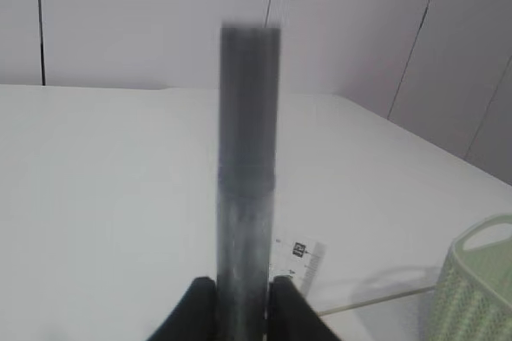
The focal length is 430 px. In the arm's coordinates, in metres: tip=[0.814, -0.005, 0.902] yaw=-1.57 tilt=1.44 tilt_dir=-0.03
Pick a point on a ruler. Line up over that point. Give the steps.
Ruler: pixel (296, 265)
Where the gripper would land: (242, 306)
Gap right in the image ≈ 0.024 m
Gap up in the image ≈ 0.042 m
Image right, in the arm's axes = (cos(yaw), sin(yaw)) = (cos(-1.57), sin(-1.57)) = (0.001, -1.000)
Image up, in the arm's axes = (-sin(yaw), cos(yaw)) = (1.000, 0.001)
Move = gap right × image right + gap up × image up = 0.024 × (0.001, -1.000) + 0.042 × (1.000, 0.001) = (0.042, -0.024) m
Target = tip + move = (0.814, -0.005) + (0.042, -0.024) = (0.856, -0.029) m
Length of the move = √(0.042² + (-0.024)²) = 0.048 m
Lined up to begin with (within 0.02 m)? 0.048 ≥ 0.02, so no
